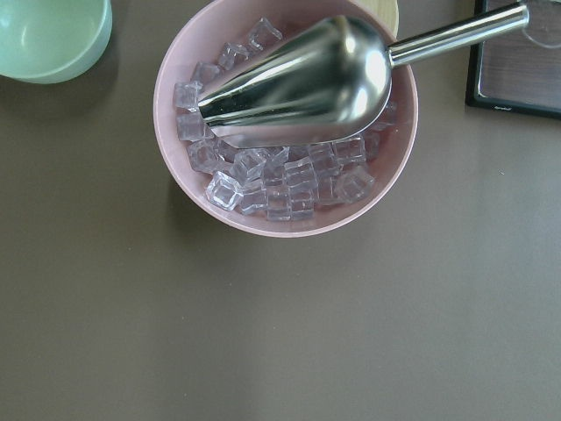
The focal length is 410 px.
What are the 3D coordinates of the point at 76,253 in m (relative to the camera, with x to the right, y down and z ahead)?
(-0.195, 0.043, 0.385)

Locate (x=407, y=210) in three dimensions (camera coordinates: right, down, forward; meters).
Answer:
(0.121, 0.002, 0.390)

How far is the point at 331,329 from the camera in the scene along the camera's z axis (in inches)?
14.91

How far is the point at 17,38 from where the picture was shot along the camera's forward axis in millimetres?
394

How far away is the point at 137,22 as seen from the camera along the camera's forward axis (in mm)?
409

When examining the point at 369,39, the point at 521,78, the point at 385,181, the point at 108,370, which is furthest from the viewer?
the point at 521,78

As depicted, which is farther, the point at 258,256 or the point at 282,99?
the point at 258,256

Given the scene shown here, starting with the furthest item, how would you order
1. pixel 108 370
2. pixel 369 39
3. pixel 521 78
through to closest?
1. pixel 521 78
2. pixel 108 370
3. pixel 369 39

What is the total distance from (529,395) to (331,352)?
0.186 metres

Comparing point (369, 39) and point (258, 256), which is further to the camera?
point (258, 256)

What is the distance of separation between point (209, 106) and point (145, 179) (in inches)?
4.84

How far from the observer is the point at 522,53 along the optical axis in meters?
0.402

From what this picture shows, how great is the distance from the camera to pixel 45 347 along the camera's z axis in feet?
1.236

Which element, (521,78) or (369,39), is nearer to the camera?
(369,39)

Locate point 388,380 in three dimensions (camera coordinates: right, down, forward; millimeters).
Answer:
(99, 158, 374)

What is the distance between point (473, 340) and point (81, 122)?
1.410 feet

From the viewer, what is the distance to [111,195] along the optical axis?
0.391 metres

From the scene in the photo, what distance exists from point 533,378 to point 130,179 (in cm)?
42.4

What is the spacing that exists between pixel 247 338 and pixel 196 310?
0.054 m

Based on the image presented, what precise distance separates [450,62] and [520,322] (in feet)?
0.854

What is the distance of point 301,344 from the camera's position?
377 millimetres

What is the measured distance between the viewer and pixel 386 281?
383 millimetres

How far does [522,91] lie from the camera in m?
0.397
